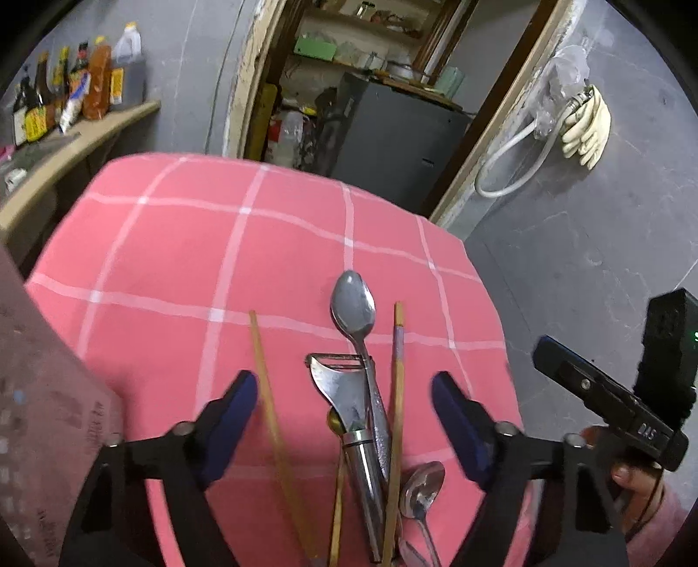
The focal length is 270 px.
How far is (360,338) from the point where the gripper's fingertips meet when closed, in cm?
7.7

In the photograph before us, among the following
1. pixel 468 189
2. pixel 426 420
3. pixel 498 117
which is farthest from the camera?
pixel 468 189

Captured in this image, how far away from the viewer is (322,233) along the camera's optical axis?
9.89 inches

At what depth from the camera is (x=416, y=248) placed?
306mm

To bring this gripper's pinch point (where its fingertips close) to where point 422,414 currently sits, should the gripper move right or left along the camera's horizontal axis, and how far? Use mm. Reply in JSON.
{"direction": "right", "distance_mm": 59}

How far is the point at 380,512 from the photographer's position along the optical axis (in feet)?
0.405

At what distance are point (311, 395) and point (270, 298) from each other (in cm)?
7.7

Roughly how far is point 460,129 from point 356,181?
534 mm

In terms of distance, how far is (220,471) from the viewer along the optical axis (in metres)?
0.070

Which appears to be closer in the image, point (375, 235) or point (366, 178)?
point (375, 235)

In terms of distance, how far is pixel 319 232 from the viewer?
0.250 metres

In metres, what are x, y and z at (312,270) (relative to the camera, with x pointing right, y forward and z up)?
(-0.027, 0.225, 0.028)

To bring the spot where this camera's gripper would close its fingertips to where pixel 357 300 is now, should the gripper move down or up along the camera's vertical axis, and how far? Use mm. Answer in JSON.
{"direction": "up", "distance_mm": 37}

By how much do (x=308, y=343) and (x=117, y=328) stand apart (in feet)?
0.468

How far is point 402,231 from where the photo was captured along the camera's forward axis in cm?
31.5

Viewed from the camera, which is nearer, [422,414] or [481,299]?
[422,414]

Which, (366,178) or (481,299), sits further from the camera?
(366,178)

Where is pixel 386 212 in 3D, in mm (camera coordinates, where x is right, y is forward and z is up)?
(53, 323, 115)

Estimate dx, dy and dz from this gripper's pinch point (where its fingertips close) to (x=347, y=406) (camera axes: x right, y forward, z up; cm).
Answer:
(0.2, 3.3, -3.2)

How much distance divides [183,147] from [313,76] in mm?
1379

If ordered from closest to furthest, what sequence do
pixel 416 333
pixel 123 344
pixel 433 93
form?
pixel 123 344
pixel 416 333
pixel 433 93

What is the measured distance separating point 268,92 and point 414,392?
1.575 metres

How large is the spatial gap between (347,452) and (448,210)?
33.91 inches

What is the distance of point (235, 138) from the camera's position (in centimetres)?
57.8

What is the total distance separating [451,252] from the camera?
34.6 centimetres

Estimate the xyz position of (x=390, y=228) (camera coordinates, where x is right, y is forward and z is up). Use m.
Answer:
(0.055, 0.307, 0.089)

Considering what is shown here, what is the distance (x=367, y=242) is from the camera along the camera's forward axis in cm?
27.5
